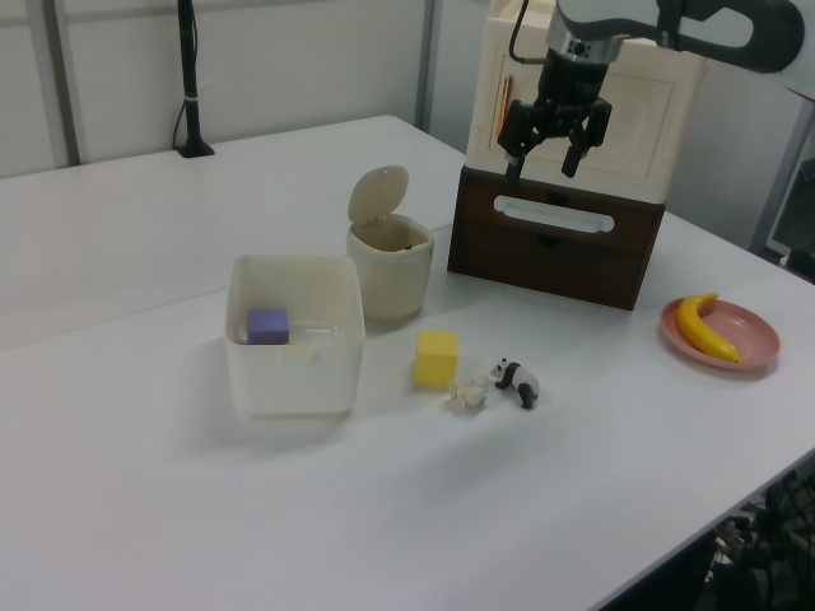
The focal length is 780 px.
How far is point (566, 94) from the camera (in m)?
0.92
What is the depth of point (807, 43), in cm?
62.3
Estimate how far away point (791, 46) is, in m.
0.62
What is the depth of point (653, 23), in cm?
69.9
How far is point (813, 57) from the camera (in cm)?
62.6
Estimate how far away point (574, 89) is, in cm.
91.3
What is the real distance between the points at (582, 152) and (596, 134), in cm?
2.8
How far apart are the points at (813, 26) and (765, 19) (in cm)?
3.5
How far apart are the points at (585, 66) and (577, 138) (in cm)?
9.7
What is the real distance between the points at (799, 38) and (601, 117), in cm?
37.5
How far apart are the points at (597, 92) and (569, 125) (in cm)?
5.8
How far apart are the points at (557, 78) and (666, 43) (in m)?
0.23
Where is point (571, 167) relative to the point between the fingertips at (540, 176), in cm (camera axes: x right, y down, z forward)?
4.2, -1.3, 0.9
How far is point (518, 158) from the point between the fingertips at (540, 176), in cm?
6.1
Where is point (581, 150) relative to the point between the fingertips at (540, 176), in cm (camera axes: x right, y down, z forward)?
5.1, -3.1, -1.1
